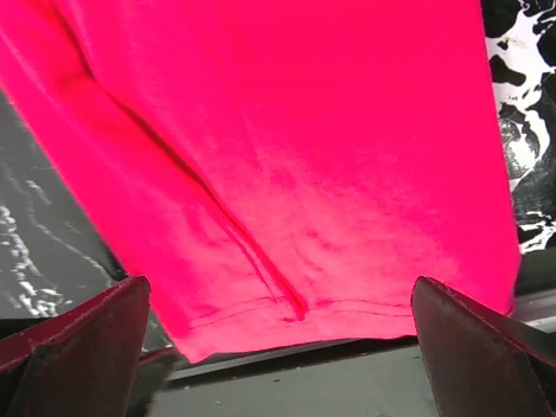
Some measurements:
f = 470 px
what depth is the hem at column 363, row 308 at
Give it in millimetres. 259 mm
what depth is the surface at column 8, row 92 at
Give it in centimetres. 24.6 cm
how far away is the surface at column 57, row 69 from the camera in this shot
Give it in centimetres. 23.0 cm
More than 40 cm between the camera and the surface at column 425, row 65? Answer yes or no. no
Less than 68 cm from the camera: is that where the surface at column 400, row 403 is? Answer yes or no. yes
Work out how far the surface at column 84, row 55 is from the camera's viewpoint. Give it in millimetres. 230 mm
